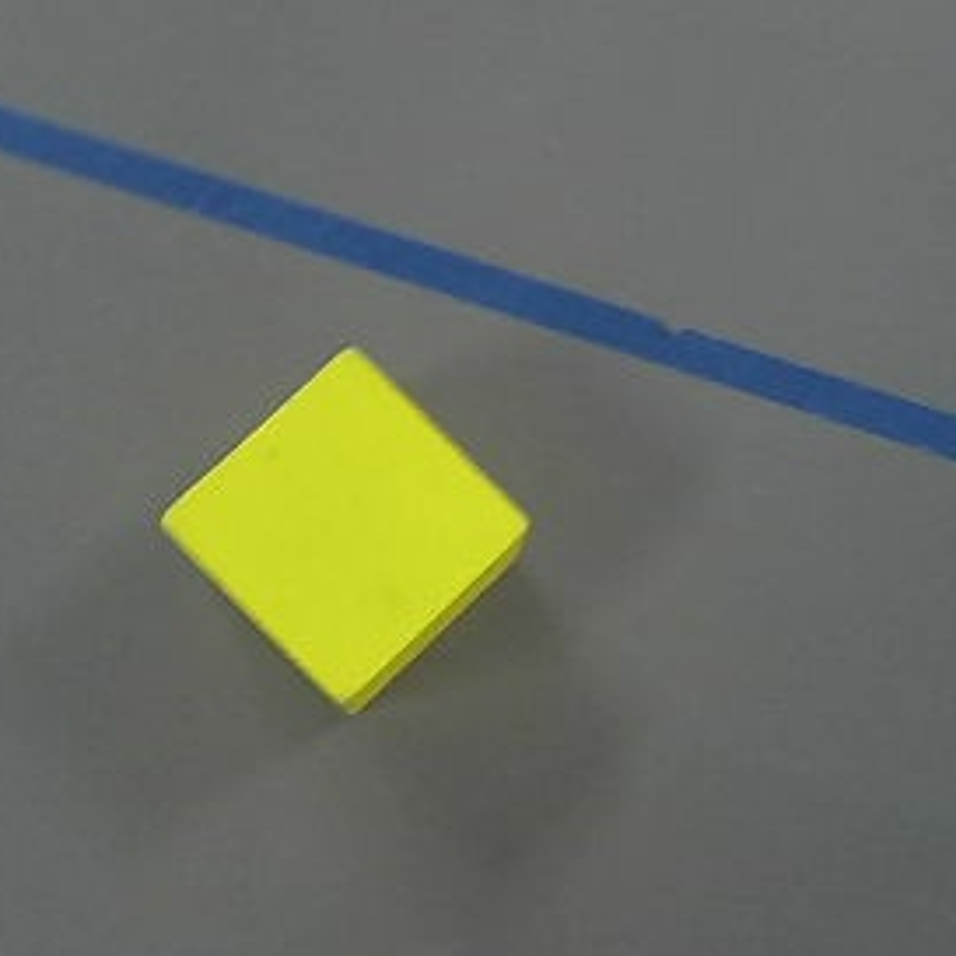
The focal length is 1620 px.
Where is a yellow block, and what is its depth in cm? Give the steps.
Location: (348, 527)
Edges: (252, 431), (445, 624)
Size in pixels = sqrt((445 - 252)^2 + (624 - 431)^2) = 273 px
Physical size ≈ 5.1 cm
Depth = focal length * physical size / size in pixels = 1620 * 5.1 / 273 = 30.3 cm
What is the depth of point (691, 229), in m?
0.367
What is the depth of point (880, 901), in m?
0.346
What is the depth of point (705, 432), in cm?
36.0
